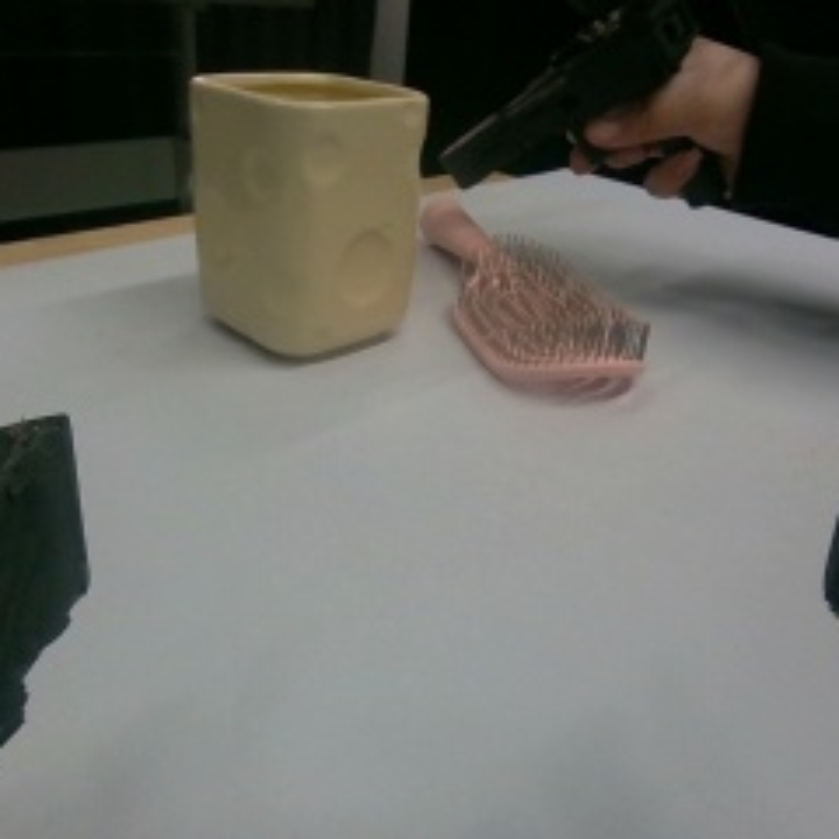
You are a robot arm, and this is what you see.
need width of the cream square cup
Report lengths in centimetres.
9.8 cm

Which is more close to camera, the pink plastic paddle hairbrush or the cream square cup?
the cream square cup

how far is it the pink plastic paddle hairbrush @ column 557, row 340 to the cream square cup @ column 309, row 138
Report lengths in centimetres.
14.6 cm

